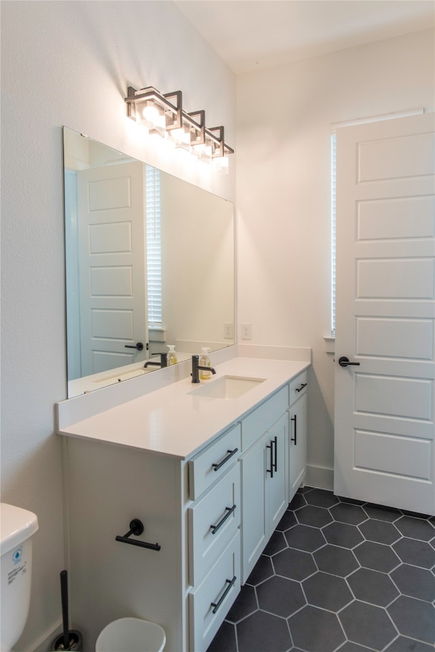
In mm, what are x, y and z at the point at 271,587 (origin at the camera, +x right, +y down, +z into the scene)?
(233, 1129, 1770)

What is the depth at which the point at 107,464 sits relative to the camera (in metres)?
1.38

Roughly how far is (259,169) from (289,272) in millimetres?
724

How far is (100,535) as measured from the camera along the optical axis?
1415 mm

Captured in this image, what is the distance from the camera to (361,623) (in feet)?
5.17

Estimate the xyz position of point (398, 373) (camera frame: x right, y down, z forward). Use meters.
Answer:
(1.03, 0.27, 2.34)

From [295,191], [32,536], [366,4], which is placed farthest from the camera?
[295,191]

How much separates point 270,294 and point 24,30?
75.2 inches

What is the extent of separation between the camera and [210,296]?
99.9 inches

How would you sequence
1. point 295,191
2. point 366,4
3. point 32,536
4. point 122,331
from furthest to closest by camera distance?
1. point 295,191
2. point 366,4
3. point 122,331
4. point 32,536

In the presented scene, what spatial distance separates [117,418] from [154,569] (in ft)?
1.72

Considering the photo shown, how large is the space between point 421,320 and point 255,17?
1.87 metres

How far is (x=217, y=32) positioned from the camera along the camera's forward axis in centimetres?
232

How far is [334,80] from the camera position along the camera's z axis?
2.52 metres

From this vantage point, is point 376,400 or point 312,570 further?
point 376,400

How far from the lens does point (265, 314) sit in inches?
110

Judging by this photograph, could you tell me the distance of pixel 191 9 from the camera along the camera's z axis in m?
2.12

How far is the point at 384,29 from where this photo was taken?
2.30m

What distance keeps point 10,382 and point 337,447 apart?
1.94 metres

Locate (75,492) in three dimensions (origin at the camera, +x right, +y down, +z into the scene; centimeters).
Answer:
(-51, 59, 146)

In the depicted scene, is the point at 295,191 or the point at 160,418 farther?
the point at 295,191

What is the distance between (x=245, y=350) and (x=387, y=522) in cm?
132

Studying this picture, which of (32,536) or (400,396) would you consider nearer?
(32,536)
